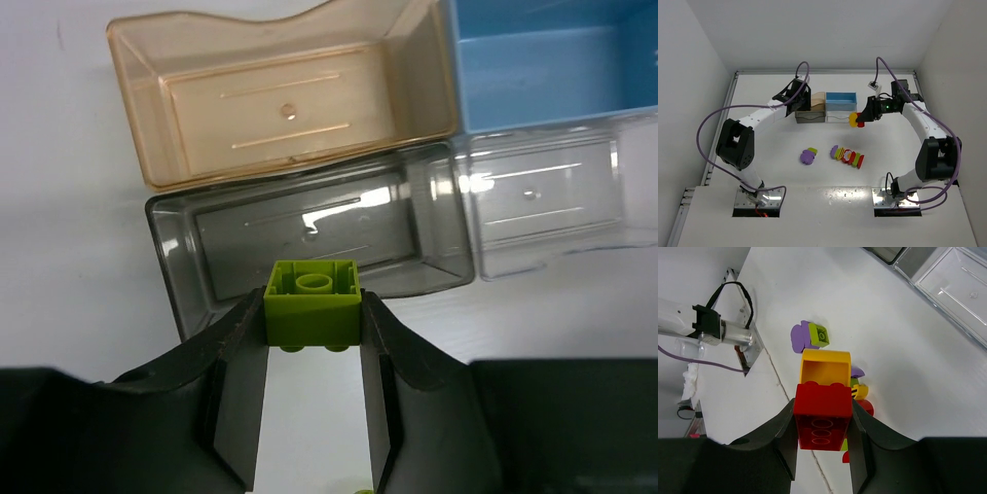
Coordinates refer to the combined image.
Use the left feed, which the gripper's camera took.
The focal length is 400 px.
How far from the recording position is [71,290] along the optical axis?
250 millimetres

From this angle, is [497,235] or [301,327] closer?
[301,327]

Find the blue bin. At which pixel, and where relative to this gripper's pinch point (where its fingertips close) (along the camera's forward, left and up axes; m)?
(544, 61), offset (0.131, -0.155, 0.149)

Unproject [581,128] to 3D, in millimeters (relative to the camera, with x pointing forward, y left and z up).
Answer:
(289, -180, 86)

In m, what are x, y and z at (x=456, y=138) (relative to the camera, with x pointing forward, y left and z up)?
(0.211, -0.065, 0.057)

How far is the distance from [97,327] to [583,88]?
14.57 inches

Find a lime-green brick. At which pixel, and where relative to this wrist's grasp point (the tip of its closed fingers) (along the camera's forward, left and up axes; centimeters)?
(311, 303), offset (-2.0, 0.0, 0.1)

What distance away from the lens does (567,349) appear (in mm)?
306

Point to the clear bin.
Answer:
(544, 205)

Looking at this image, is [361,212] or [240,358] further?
[361,212]

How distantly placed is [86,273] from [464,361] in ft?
0.866

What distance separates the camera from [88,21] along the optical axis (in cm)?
23.7

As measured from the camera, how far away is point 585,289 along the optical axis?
0.304 metres

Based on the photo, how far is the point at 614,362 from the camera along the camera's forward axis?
0.034m

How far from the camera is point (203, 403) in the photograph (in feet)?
0.229

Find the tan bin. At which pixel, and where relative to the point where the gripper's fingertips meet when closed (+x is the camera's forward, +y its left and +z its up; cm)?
(276, 104), offset (10.8, 2.9, 11.0)

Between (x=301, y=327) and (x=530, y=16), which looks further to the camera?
(x=530, y=16)

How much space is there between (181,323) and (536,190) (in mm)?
253

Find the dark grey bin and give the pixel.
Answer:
(309, 222)

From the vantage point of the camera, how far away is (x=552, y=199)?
0.293m

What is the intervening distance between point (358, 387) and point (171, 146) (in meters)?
0.203

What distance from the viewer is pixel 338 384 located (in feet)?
0.925
